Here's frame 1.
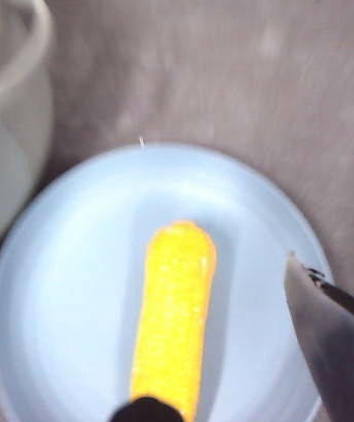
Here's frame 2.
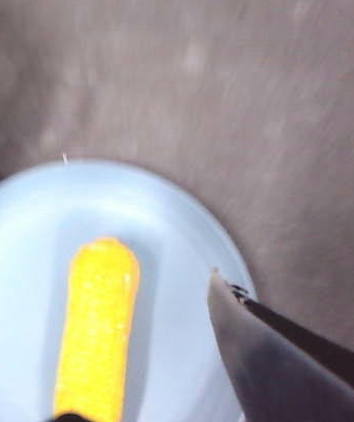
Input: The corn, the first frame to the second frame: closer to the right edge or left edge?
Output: Left edge
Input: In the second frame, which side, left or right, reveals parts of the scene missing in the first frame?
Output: Right
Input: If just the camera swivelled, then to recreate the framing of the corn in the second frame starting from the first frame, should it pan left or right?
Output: Right
